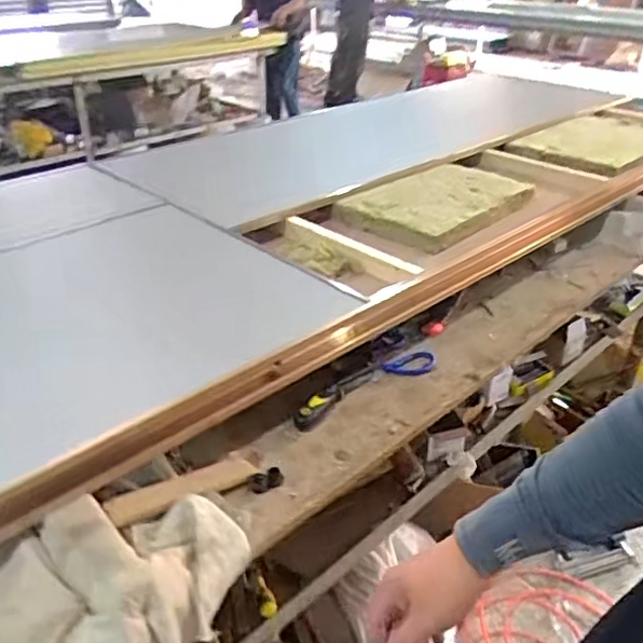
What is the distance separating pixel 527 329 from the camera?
3.970 feet

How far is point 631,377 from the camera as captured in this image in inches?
83.05

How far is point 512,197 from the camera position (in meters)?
1.481

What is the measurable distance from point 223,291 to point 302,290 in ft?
0.689

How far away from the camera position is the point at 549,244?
4.702ft

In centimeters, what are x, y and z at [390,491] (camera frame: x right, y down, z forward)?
(13.1, 32.8, 124.2)

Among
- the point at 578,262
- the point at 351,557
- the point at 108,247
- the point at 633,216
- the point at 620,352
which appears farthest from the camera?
the point at 620,352

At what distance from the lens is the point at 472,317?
4.060ft

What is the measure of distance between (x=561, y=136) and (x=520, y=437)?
3.009ft

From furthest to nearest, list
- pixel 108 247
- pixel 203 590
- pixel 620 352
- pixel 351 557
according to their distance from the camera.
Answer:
1. pixel 620 352
2. pixel 108 247
3. pixel 351 557
4. pixel 203 590

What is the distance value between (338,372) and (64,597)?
1.800 ft

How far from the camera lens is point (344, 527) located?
3.843ft

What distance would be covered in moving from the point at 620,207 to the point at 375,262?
0.790m

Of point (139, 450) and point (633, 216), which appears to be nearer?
point (139, 450)

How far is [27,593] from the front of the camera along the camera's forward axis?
2.144 ft

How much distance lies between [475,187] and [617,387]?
0.988m

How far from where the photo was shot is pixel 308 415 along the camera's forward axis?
945 millimetres

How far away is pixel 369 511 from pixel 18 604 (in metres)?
0.693

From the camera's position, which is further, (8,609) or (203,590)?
(203,590)

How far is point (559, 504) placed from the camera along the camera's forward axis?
0.571m

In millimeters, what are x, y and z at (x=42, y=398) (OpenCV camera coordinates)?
(-628, 174, 1393)

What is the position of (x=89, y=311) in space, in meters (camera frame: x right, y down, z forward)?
(-0.511, -0.022, 1.359)

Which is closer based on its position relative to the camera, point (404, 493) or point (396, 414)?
point (396, 414)
